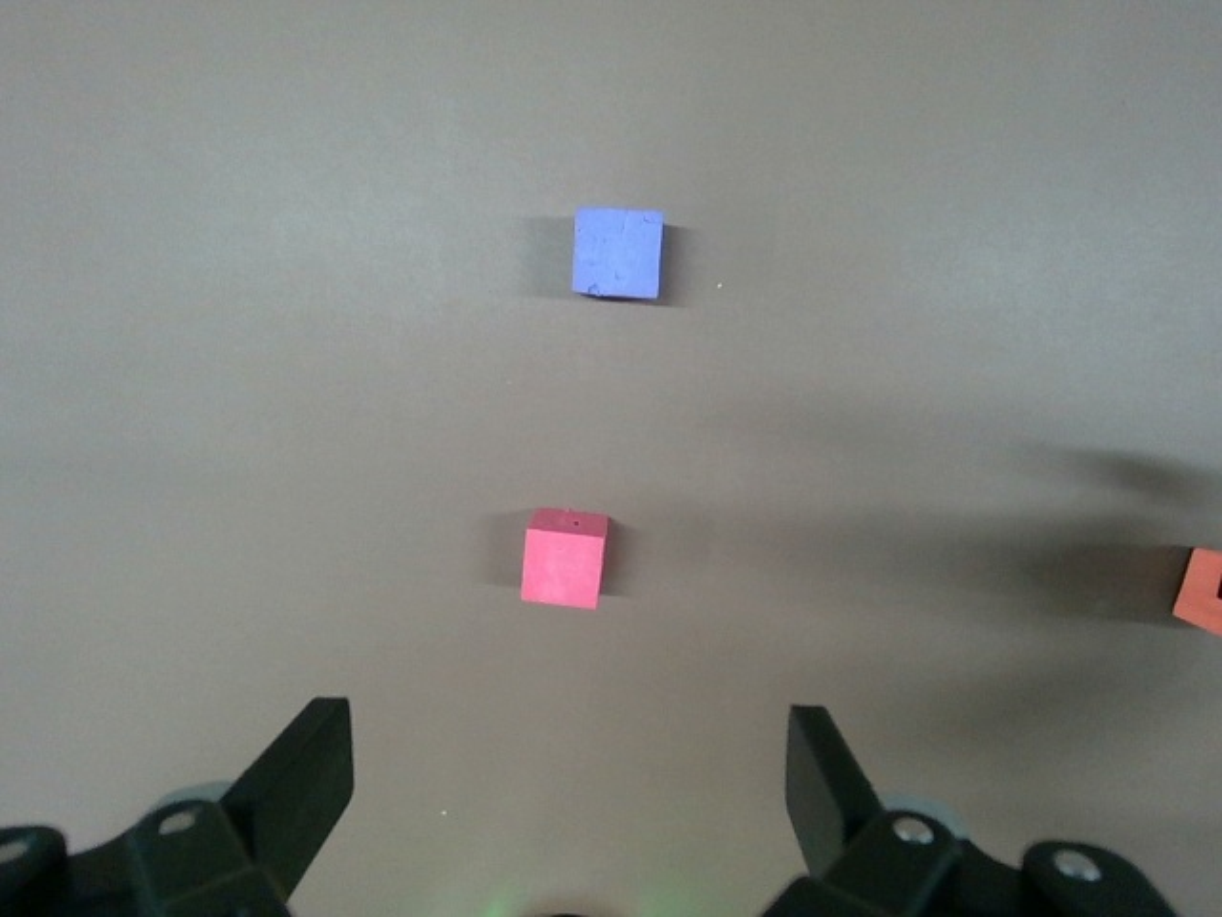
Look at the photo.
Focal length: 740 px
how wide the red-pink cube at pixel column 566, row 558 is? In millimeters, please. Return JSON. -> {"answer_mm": 65}
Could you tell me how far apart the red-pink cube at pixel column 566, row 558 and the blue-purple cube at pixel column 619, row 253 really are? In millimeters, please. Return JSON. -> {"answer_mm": 230}
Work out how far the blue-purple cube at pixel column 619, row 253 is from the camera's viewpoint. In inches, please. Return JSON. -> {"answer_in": 20.4}
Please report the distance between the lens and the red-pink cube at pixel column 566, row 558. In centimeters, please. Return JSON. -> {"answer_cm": 56.9}
